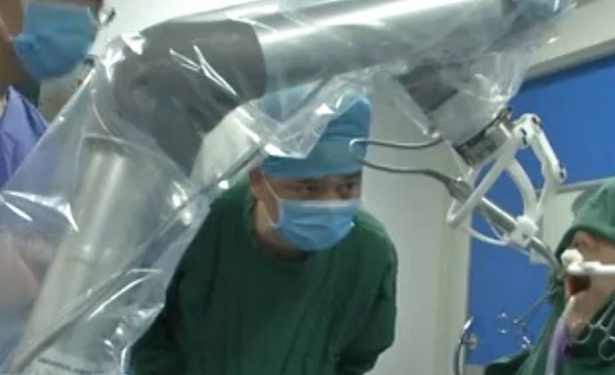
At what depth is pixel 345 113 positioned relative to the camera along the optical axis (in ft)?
3.41

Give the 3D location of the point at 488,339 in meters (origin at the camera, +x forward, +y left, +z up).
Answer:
(2.82, -0.59, -0.49)

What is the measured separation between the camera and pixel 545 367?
944mm

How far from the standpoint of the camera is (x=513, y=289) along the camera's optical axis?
2745 millimetres

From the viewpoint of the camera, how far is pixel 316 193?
119 centimetres

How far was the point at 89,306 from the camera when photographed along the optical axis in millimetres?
579

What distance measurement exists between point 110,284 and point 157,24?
19cm

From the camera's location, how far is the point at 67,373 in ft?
1.86

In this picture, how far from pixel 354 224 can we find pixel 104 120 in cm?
78

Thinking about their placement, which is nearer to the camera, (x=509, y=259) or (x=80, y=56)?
(x=80, y=56)

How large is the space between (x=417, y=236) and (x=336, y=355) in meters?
1.71

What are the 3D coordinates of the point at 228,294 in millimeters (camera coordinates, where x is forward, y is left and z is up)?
(1249, 114, -154)

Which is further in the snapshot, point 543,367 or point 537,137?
point 543,367

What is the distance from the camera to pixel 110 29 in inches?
84.0

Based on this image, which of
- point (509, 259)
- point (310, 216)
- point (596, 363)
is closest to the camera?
point (596, 363)

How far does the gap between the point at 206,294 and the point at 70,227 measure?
2.20 ft

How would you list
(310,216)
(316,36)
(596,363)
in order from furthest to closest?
(310,216) → (596,363) → (316,36)

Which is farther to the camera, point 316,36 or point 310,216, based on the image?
point 310,216

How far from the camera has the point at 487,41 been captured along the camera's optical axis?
0.73 meters

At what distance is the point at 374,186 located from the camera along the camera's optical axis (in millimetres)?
2940

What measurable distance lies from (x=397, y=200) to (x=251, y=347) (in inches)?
71.3

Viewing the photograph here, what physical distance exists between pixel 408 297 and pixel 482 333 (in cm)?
29

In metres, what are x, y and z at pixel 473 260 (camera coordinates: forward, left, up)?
(2.95, -0.56, -0.25)
